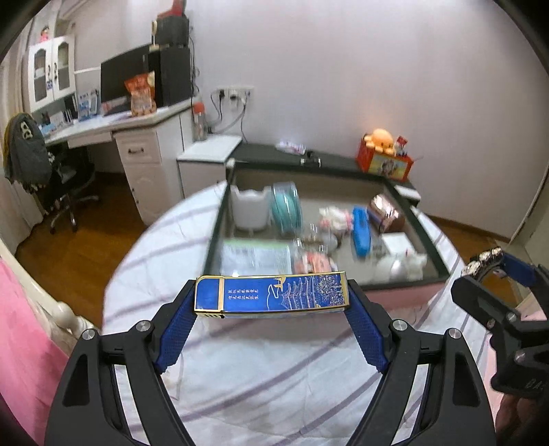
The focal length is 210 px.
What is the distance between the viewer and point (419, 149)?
1.175m

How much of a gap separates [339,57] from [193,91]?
94.7 centimetres

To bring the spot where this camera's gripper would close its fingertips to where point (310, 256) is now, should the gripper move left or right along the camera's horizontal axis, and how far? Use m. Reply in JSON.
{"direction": "right", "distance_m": 0.043}

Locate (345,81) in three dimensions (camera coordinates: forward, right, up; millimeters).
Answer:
(1004, 458, 874)

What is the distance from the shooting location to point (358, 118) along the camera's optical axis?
45.13 inches

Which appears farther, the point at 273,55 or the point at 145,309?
the point at 273,55

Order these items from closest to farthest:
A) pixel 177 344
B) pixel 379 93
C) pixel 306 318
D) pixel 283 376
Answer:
pixel 177 344 → pixel 283 376 → pixel 306 318 → pixel 379 93

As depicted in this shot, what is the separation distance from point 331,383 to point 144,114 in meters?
1.192

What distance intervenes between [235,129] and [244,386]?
1430 mm

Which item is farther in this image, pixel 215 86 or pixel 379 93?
pixel 215 86

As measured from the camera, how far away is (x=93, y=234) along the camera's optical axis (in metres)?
1.151

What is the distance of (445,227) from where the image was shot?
147.7cm

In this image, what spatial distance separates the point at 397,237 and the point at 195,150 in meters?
1.188

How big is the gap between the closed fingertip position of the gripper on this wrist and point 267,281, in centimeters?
2.9

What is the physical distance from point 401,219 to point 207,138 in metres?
1.314

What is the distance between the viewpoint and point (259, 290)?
0.099 meters

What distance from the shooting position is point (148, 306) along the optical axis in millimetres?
193

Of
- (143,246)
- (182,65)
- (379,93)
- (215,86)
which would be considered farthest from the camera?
(215,86)

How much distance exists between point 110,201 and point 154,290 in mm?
1758

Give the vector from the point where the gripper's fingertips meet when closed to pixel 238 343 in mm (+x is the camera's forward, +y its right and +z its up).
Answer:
(49, -29, -79)

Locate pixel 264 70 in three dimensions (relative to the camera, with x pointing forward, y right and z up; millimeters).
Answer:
(1030, -33, 939)

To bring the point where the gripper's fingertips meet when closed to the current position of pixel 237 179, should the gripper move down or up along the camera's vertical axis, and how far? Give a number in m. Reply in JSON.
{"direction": "up", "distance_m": 0.112}

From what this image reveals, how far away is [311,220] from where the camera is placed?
31.6 cm

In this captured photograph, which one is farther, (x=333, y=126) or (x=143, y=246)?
(x=333, y=126)

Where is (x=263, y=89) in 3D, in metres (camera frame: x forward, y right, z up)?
(1.117, -0.038, 0.845)

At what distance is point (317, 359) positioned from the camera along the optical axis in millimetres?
171

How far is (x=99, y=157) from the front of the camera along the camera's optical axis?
5.112ft
